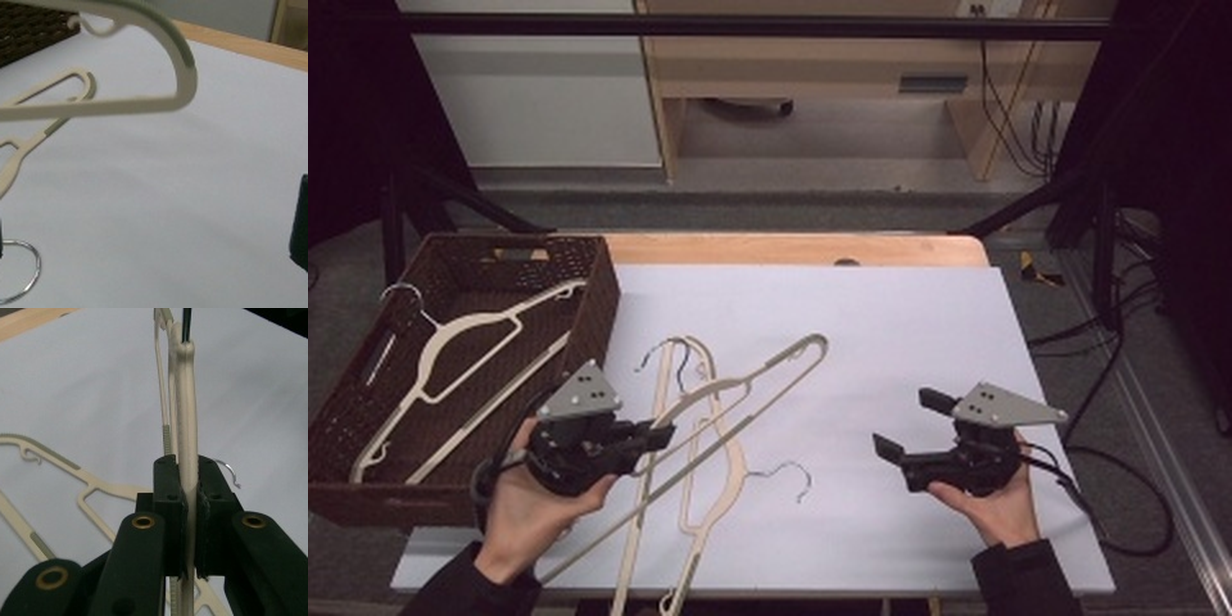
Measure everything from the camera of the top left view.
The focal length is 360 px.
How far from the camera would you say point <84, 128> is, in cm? about 34.7 cm
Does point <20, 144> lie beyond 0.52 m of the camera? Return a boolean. false
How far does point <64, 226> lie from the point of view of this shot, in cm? about 25.4 cm
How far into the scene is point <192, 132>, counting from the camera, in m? about 0.340 m
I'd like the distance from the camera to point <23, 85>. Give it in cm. about 41.4 cm
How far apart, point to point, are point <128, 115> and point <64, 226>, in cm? about 14.6 cm
